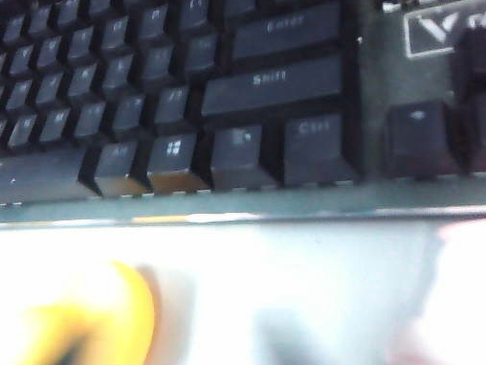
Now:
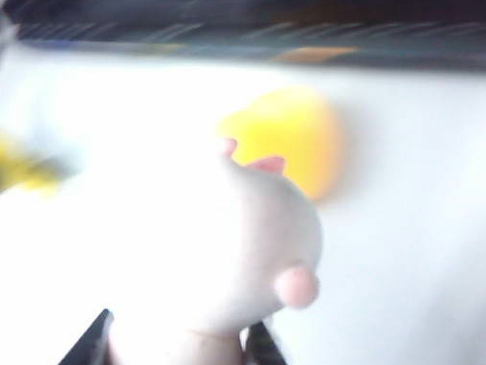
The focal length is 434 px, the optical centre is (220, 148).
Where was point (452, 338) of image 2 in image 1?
out of view
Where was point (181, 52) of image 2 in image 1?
[11, 229]
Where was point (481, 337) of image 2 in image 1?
out of view
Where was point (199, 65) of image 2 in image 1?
[42, 235]
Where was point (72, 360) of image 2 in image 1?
on the gripper
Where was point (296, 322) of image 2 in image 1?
out of view
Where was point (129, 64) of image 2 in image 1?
out of view
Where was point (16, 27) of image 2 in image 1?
out of view
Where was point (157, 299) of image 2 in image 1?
out of view
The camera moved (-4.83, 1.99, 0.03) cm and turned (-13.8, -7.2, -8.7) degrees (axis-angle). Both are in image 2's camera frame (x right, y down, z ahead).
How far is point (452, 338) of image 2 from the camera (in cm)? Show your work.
Same point in image 1: out of view, so can't triangulate
Depth by eye ~ 13.5 cm
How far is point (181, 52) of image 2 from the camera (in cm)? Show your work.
Same point in image 1: (11, 229)
Lens distortion: small
With the camera's turn undone = (11, 229) rotated by (13.8, 7.2, 8.7) degrees = (74, 96)
Shift in x = 74 - 181 = -107 px
Pixels from centre = 74 - 220 = -146 px
Depth = (focal length * move right - pixels from centre * move ahead) / shift = (434 * (-4.83) - (-146) * 0.03) / (-107) = (-2096.22 - (-4.38)) / (-107) = -2091.84 / (-107) = 19.5 cm
